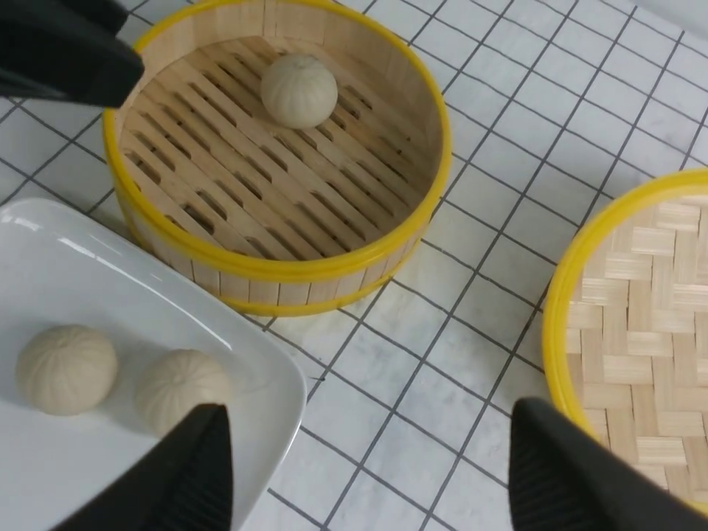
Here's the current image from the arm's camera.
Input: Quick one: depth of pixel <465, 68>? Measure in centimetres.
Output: 55.3 cm
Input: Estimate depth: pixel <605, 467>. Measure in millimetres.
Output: 91 mm
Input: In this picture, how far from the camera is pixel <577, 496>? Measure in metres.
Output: 0.088 m
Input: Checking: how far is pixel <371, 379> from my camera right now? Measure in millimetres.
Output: 421 mm
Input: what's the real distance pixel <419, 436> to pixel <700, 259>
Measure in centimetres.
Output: 21.4 cm
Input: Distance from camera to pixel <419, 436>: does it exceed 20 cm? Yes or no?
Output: Yes
